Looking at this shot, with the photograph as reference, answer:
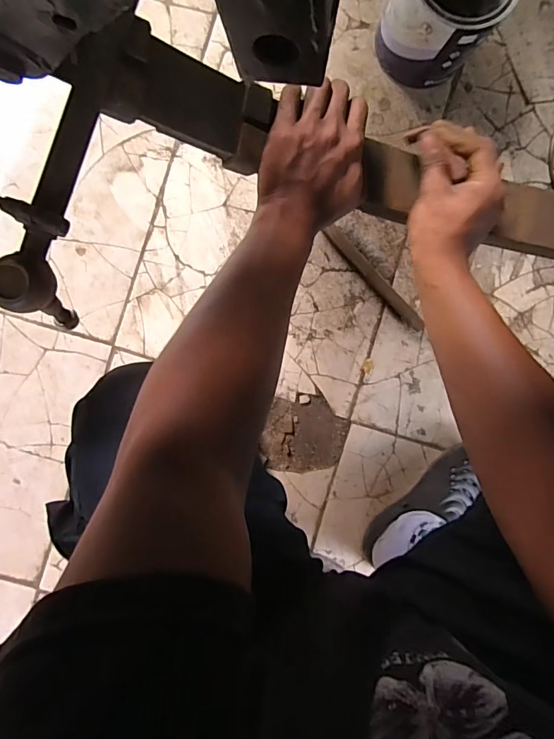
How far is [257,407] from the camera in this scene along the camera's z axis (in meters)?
0.269

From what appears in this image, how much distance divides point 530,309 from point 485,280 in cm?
9.4

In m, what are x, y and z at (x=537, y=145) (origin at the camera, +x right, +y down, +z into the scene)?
(0.429, -0.371, 0.688)

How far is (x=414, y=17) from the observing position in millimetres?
536

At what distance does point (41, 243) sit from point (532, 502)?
1.269ft

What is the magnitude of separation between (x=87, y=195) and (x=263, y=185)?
0.400m

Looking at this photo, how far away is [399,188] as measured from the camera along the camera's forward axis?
429mm

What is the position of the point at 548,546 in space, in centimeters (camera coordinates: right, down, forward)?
(17.6, 11.3, 29.9)

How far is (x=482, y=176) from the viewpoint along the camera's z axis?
0.378 metres

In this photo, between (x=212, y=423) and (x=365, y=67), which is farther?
(x=365, y=67)

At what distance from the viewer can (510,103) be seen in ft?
2.206

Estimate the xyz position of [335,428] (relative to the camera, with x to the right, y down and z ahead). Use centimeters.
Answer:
(9.5, 9.4, 72.4)

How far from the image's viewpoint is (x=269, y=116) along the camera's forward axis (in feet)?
1.193

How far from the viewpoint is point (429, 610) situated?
462 mm

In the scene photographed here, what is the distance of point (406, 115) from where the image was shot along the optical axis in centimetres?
66.5

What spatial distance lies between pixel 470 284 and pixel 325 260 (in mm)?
342

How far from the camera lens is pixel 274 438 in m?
0.724

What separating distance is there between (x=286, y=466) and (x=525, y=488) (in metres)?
0.445

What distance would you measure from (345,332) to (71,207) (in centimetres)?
47.4

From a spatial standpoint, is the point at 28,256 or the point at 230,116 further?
the point at 230,116

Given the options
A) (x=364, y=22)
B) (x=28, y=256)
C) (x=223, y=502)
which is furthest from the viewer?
(x=364, y=22)

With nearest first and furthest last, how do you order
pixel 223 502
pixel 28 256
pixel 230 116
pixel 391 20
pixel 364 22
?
1. pixel 223 502
2. pixel 28 256
3. pixel 230 116
4. pixel 391 20
5. pixel 364 22

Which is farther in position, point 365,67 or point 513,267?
point 513,267
